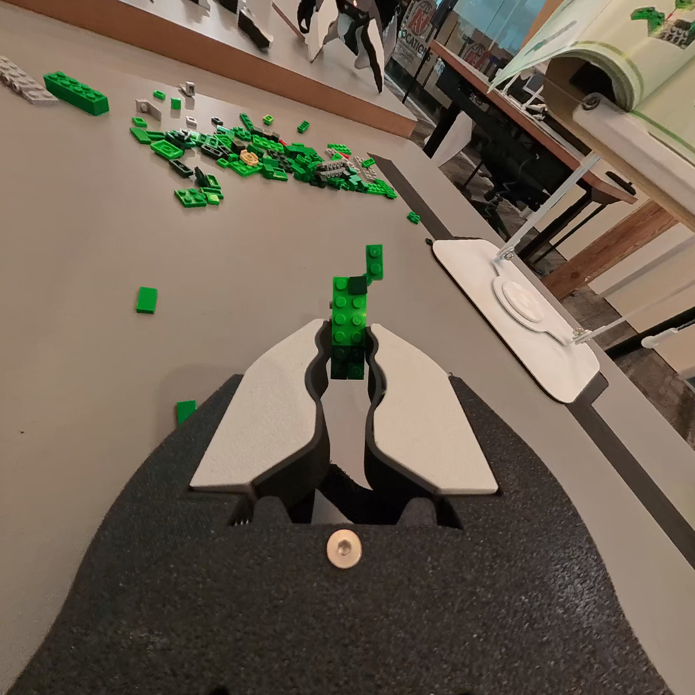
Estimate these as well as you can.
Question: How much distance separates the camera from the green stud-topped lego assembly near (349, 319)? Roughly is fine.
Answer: 0.14 meters

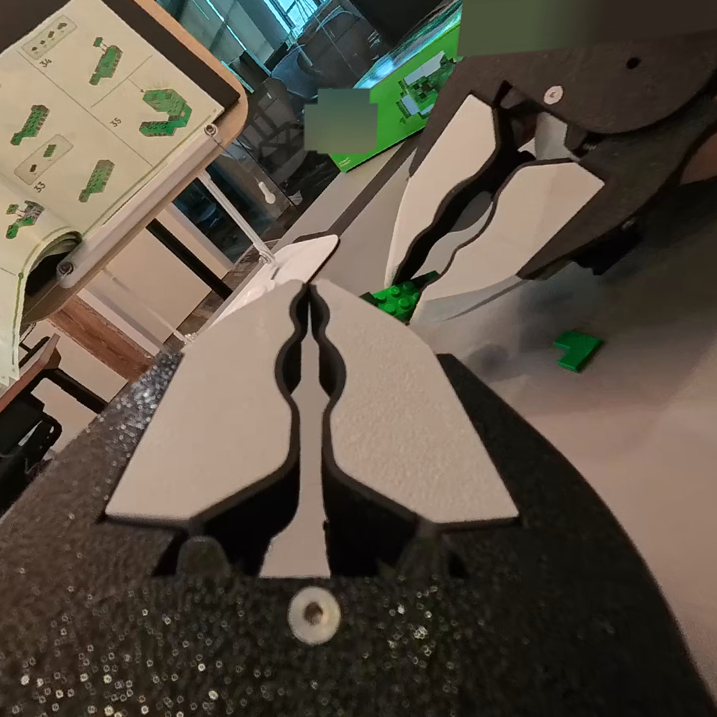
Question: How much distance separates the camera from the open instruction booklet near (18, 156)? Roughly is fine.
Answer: 0.34 meters

